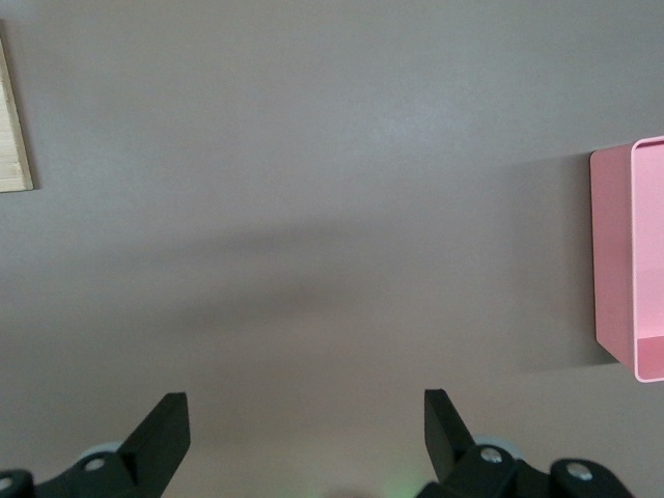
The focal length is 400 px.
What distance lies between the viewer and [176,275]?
2.073ft

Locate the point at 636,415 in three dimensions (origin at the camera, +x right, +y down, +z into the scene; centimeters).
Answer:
(49.5, 27.0, 65.2)

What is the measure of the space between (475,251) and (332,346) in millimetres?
268

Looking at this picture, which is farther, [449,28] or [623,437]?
[623,437]

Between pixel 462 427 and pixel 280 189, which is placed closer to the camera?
pixel 462 427

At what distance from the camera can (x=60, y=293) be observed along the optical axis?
64.2 cm

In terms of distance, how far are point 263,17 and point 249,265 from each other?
1.171ft

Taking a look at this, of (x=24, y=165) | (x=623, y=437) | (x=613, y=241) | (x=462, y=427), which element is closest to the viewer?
(x=462, y=427)

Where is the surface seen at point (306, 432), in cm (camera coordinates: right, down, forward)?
(-4.7, 30.8, 67.8)

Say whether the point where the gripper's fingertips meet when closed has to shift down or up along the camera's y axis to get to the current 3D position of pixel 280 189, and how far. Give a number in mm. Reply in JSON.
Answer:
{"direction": "up", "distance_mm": 152}

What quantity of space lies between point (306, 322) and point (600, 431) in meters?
0.52

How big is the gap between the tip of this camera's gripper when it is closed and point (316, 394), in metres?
0.53

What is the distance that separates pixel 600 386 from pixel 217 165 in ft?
2.29

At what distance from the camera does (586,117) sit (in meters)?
0.57

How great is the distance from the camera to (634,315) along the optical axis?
1.722 feet

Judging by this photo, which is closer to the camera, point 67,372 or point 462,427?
point 462,427

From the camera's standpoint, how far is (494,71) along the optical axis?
0.56m

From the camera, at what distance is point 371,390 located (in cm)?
65.9

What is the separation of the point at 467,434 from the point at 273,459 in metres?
0.67

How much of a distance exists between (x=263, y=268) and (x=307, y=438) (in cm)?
30.5

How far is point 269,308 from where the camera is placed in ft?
2.09

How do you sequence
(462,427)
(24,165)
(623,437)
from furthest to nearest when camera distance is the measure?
(623,437) > (24,165) > (462,427)

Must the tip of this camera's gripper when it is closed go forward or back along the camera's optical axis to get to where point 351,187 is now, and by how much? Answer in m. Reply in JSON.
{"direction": "forward", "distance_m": 0.434}

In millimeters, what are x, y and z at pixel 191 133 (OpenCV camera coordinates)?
(-211, -173, 590)

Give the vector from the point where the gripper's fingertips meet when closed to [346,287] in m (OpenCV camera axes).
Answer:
(0.029, -0.002, 0.463)

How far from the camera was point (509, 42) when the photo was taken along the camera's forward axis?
0.55 meters

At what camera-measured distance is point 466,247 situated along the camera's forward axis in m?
0.61
